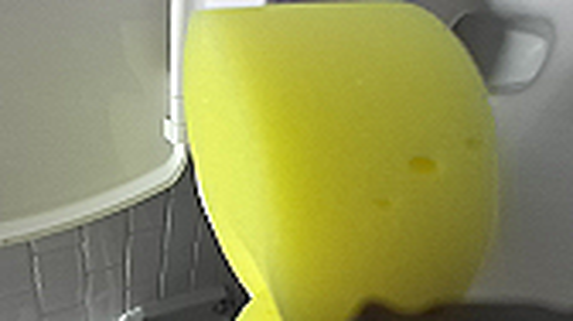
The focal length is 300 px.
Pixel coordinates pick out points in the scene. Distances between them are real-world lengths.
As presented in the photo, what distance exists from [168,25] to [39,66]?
9.7 cm

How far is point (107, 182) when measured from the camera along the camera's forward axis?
255mm

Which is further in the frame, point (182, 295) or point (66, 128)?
point (182, 295)

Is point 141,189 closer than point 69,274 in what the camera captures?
Yes

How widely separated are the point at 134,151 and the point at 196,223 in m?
0.49

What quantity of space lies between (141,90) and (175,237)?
0.52 metres

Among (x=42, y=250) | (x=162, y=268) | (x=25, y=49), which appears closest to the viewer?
(x=25, y=49)

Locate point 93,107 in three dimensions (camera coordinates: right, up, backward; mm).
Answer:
(-147, 44, -236)

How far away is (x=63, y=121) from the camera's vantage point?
23.1cm

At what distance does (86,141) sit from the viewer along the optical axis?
0.24 metres

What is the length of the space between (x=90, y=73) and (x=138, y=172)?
0.09 meters

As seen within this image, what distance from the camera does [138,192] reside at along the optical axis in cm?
25.9

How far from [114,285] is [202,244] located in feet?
0.69

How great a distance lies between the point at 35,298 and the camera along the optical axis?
22.35 inches

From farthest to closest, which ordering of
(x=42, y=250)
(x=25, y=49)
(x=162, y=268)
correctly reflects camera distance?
(x=162, y=268) → (x=42, y=250) → (x=25, y=49)

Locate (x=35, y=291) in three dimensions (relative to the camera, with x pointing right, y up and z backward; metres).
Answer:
(-0.460, -0.244, -0.561)

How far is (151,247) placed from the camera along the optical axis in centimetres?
66.9

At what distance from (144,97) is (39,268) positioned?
0.51m

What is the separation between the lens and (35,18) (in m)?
0.20

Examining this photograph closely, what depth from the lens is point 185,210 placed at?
0.68 metres

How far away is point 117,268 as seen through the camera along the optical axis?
0.64 m

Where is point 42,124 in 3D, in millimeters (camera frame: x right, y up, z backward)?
(-180, 29, -226)

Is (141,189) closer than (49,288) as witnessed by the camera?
Yes
